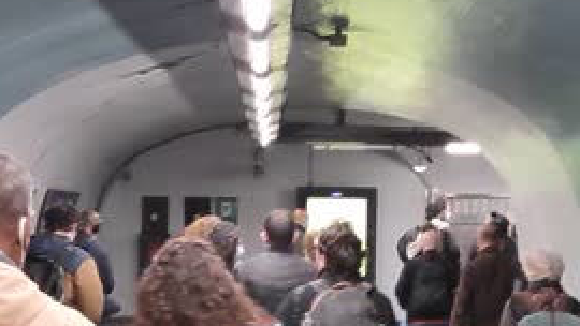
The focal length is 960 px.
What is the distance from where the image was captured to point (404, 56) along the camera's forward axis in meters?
8.09

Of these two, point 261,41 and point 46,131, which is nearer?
point 261,41

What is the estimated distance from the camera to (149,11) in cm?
618

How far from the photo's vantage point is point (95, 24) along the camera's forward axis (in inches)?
246

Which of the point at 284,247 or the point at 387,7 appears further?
the point at 387,7

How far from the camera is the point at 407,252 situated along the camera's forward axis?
1064cm

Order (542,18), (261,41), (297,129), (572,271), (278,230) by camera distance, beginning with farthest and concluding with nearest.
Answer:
(297,129)
(572,271)
(261,41)
(542,18)
(278,230)

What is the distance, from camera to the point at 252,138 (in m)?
18.4

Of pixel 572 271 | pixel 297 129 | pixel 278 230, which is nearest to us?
pixel 278 230

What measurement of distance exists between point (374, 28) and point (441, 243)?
9.18 ft

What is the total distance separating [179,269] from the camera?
3.00 m

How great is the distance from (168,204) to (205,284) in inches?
603

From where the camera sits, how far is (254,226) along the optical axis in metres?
18.4

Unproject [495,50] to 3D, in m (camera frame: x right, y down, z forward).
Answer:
(1.38, -0.75, 6.69)

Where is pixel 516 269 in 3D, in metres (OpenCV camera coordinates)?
(2.03, 0.96, 8.68)

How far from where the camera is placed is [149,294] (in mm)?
2962

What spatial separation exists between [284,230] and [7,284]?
8.87 ft

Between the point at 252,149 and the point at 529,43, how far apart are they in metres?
12.5

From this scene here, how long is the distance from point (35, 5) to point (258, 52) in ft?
7.14

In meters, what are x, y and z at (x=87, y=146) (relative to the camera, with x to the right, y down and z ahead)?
(-2.70, -0.21, 12.68)

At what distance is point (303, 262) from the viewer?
4561 mm

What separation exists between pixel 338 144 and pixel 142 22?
10.8 m

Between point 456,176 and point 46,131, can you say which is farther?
point 456,176
